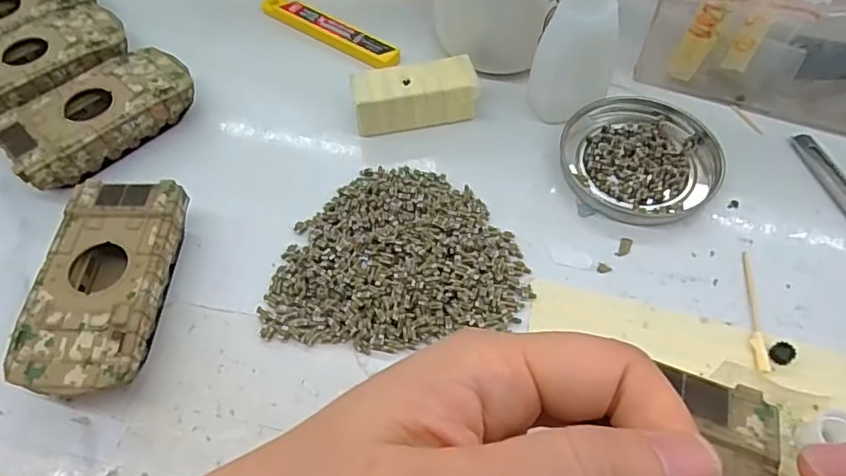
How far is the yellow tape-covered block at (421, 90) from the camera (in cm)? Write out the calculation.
Edge pixels: (354, 106), (478, 85)
Actual size ≈ 6.8 cm
Size in the image = sqrt((478 - 354)^2 + (106 - 85)^2) = 126 px
Focal length ≈ 570 px
Depth = focal length * actual size / size in the image = 570 * 6.8 / 126 = 30.8 cm
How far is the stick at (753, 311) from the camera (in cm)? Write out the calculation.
Edge pixels: (742, 252), (766, 373)
Actual size ≈ 5.5 cm
Size in the image = sqrt((766 - 742)^2 + (373 - 252)^2) = 123 px
Depth = focal length * actual size / size in the image = 570 * 5.5 / 123 = 25.5 cm
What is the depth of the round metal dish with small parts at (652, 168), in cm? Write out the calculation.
Edge pixels: (560, 160), (725, 161)
Actual size ≈ 8.6 cm
Size in the image = sqrt((725 - 560)^2 + (161 - 160)^2) = 165 px
Depth = focal length * actual size / size in the image = 570 * 8.6 / 165 = 29.7 cm
